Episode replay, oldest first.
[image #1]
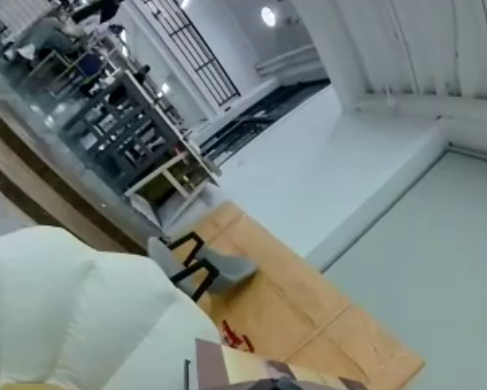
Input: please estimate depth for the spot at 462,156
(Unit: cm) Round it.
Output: 144 cm
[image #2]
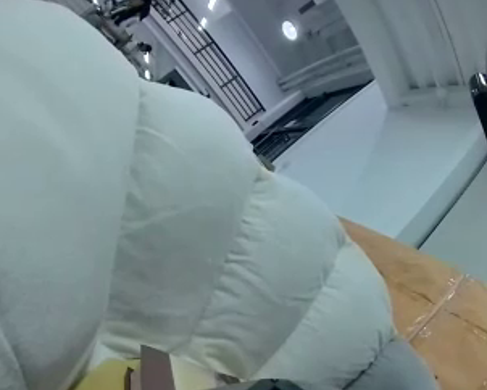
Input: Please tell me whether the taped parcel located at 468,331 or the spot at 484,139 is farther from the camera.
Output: the spot at 484,139
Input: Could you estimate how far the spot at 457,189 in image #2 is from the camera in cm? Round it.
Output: 123 cm
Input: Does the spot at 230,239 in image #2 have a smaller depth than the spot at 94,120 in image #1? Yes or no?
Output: yes
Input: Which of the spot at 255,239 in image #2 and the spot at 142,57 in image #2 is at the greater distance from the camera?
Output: the spot at 142,57 in image #2
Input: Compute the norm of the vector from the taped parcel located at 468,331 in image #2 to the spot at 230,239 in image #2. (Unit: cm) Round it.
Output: 89 cm
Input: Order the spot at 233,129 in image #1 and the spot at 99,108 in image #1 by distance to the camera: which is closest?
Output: the spot at 99,108 in image #1
